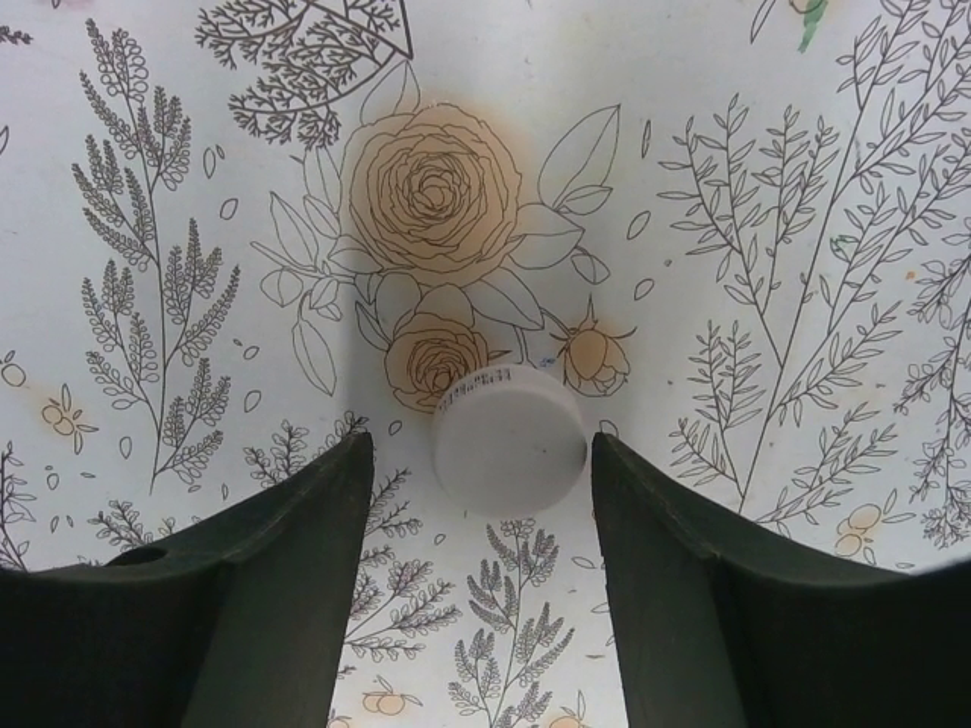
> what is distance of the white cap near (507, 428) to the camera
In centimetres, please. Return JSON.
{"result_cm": 14.6}
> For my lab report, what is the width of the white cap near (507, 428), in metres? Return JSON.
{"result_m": 0.038}
